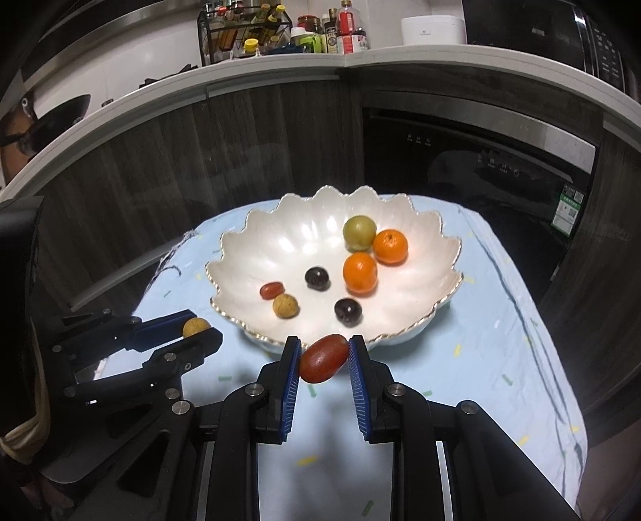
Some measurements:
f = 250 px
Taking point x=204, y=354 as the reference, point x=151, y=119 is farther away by 0.218 m.
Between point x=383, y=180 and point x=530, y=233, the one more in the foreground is point x=530, y=233.
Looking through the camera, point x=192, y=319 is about 0.153 m away.
